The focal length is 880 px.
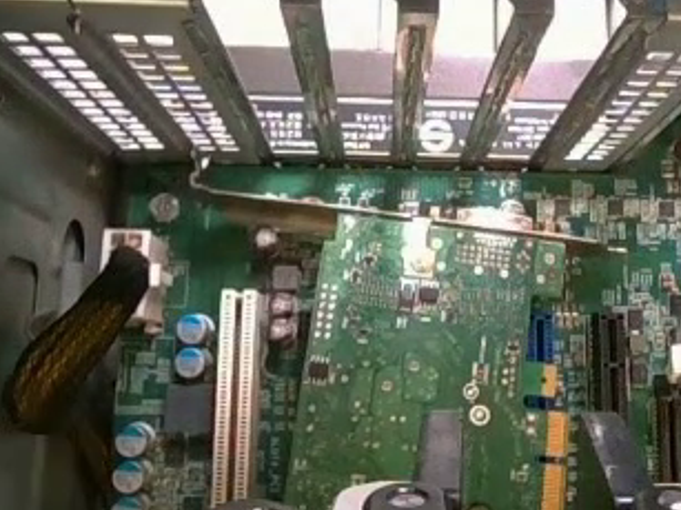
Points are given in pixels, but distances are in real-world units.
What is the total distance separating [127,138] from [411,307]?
0.289 feet

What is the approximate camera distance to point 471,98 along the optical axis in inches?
7.82

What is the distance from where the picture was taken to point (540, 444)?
0.772 ft

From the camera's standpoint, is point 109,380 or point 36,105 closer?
point 36,105

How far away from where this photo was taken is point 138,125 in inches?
8.76

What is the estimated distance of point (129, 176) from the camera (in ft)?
0.856

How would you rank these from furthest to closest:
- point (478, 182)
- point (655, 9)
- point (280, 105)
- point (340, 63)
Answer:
1. point (478, 182)
2. point (280, 105)
3. point (340, 63)
4. point (655, 9)

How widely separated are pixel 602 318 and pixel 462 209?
5.1cm

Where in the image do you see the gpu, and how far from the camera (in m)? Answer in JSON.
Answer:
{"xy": [413, 360], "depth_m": 0.242}

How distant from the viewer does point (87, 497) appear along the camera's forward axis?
0.250 m

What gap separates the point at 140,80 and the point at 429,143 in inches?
3.18

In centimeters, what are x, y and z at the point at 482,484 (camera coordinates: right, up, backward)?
(3.8, -6.2, -23.4)

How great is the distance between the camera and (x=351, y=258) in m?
0.250

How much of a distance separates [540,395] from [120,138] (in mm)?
131

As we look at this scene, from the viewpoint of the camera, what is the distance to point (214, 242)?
0.256 metres

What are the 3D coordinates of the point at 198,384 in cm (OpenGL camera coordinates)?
(-3.8, -3.5, -24.8)

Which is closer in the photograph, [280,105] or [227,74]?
[227,74]

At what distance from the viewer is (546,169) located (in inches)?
9.90
